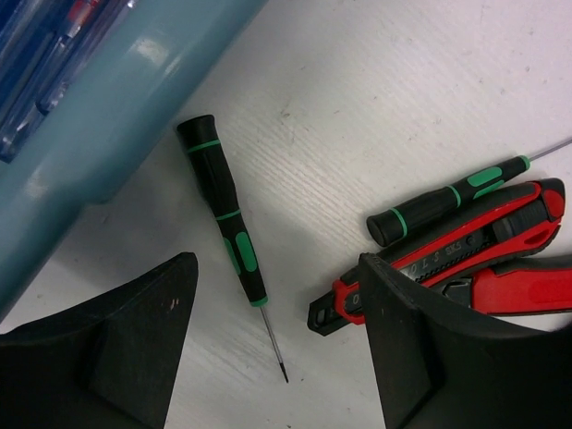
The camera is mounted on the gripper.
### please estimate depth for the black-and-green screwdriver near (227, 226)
Approx. 6.8 inches.

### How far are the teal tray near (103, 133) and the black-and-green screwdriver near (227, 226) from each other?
Approx. 3.6 inches.

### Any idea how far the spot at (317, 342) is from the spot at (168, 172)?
Approx. 4.7 inches.

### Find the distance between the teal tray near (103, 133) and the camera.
Approx. 3.4 inches.

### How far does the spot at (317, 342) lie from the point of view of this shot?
Approx. 7.7 inches.

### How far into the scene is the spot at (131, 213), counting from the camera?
Approx. 7.0 inches.

